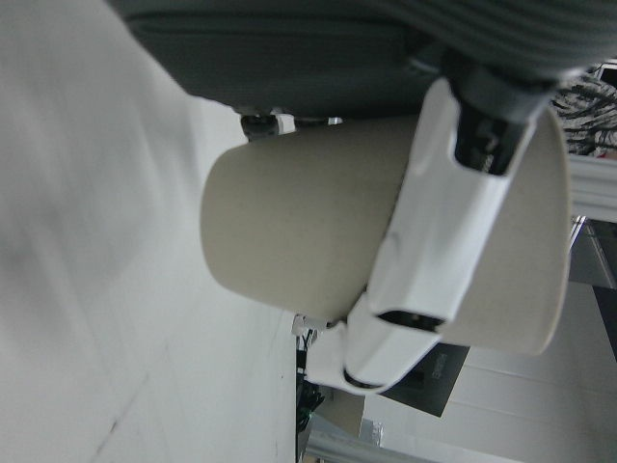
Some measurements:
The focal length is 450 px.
1. How far is the point at (112, 81) from where the picture was taken? Give it in inches. Digits only.
8.5
2. How far is the point at (13, 18) from where the picture was taken? Give it in inches. Digits only.
6.3
3. How far is the point at (477, 57) from where the picture was taken? Give it in inches. Digits only.
2.8
4. How far is the point at (255, 234) from where the picture was taken? Give it in inches. Digits only.
4.9
5. How far is the point at (8, 260) from where the picture was taken? Give it in inches. Digits only.
6.9
6. How far is the point at (145, 177) from where the picture was taken? Give it in inches. Digits only.
10.1
7. Tell me how far into the scene the point at (134, 415) sits, measured from the camera. Give it in inches. Digits only.
11.5
